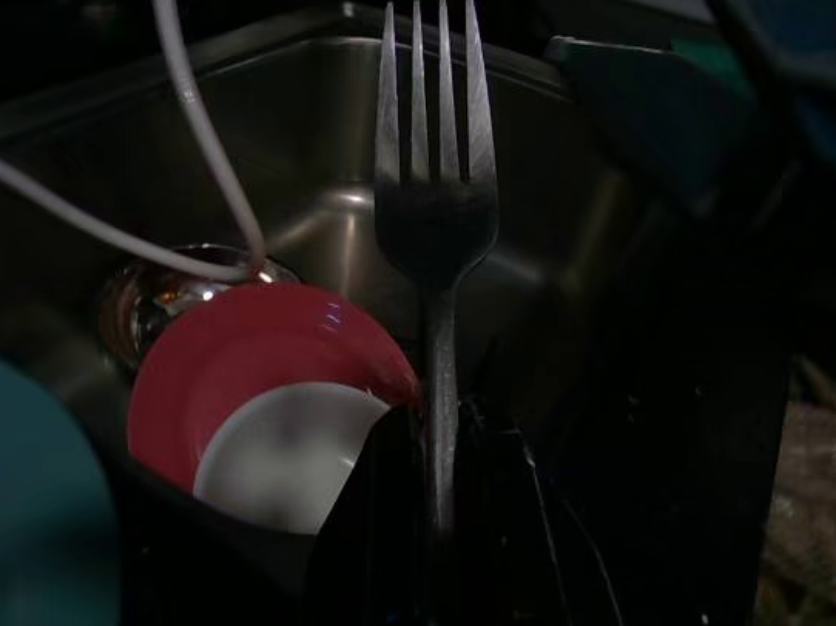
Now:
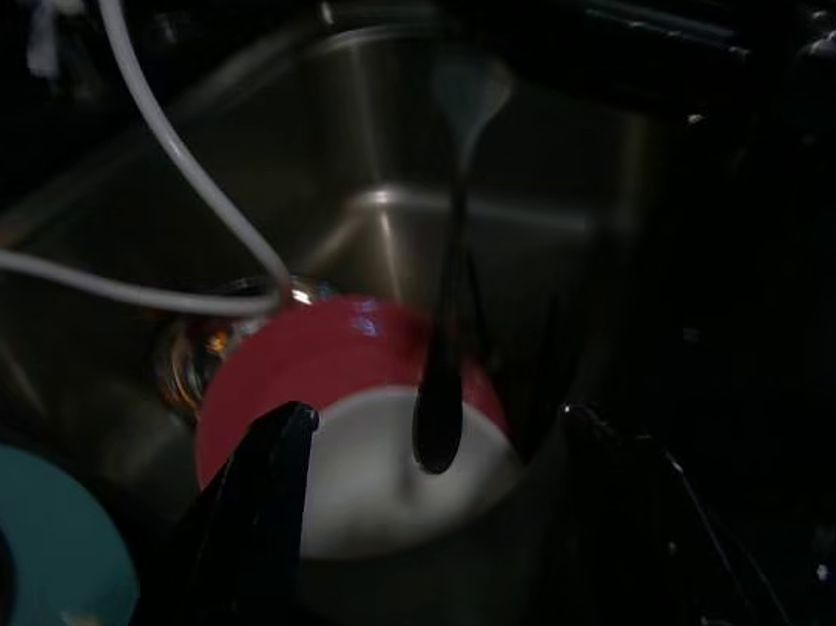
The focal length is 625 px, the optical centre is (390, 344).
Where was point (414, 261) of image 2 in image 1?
[370, 267]
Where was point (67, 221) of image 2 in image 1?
[49, 135]
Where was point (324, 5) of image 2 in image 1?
[347, 4]
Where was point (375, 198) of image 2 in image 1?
[348, 197]
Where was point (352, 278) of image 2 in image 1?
[309, 268]
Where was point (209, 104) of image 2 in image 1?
[216, 61]
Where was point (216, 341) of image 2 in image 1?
[166, 295]
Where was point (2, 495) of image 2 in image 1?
out of view
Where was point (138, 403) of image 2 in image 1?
[72, 338]
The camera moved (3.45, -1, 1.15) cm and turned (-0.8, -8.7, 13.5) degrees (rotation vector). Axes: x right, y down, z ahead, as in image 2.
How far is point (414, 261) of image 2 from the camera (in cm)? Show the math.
Match in image 1: (370, 267)
Lens distortion: small
Without the rotation = (370, 267) rotated by (0.8, 8.7, -13.5) degrees = (446, 253)
Parallax in x = 446 − 414 = 32 px
Pixels from centre = 446 − 390 = 56 px
Depth = (focal length × move right − pixels from centre × move ahead) ÷ parallax = (625 × 3.45 − 56 × 1.15) ÷ 32 = (2156.25 − 64.4) ÷ 32 = 2091.85 ÷ 32 = 65.4 cm
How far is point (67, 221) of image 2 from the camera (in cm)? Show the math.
Match in image 1: (49, 135)
Lens distortion: small
Without the rotation = (49, 135) rotated by (0.8, 8.7, -13.5) degrees = (125, 210)
Parallax in x = 125 − 67 = 58 px
Pixels from centre = 125 − 390 = -265 px
Depth = (focal length × move right − pixels from centre × move ahead) ÷ parallax = (625 × 3.45 − (-265) × 1.15) ÷ 58 = (2156.25 − (-304.75)) ÷ 58 = 2461 ÷ 58 = 42.4 cm
